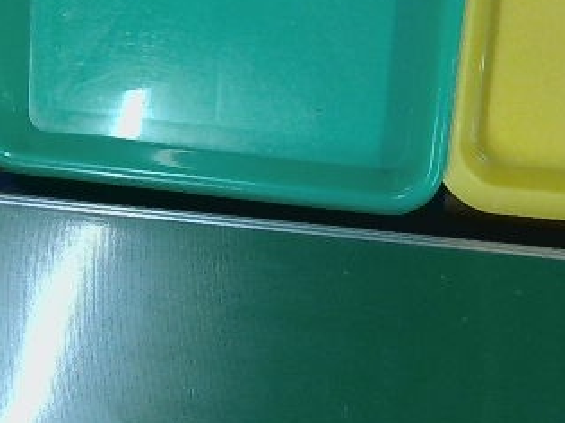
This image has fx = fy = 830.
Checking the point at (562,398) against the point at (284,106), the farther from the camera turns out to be the point at (284,106).
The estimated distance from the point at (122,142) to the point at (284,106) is 91mm.
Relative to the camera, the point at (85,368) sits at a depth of 424mm.
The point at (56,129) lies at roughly 474mm from the camera.
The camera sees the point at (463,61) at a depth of 409mm.
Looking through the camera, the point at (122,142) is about 468mm away.
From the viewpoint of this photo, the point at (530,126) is 435mm away.
